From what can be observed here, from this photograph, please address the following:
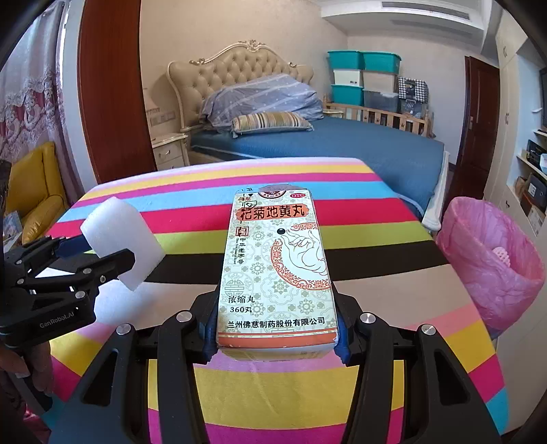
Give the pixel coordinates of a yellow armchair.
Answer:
(34,191)

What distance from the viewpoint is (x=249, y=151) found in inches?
48.99

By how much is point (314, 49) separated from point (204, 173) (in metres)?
3.44

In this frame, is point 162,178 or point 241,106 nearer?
point 162,178

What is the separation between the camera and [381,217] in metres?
0.27

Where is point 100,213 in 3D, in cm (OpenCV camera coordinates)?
(-14.9, -1.1, 13.3)

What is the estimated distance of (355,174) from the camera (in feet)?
1.29

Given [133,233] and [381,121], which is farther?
[381,121]

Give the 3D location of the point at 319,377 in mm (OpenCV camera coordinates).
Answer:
(31, 109, 121)

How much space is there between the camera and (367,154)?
0.93 m

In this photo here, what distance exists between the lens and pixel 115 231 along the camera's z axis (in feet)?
0.44

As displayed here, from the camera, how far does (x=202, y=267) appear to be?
0.708ft

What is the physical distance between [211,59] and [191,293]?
7.566ft

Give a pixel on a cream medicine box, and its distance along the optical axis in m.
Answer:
(277, 270), 0.098 m

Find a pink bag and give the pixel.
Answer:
[492, 260]

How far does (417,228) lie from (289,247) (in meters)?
0.24

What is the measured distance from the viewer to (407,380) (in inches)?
2.06

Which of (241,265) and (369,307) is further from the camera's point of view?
(369,307)

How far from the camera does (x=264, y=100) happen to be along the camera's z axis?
164.9cm

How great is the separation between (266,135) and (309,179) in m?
1.06
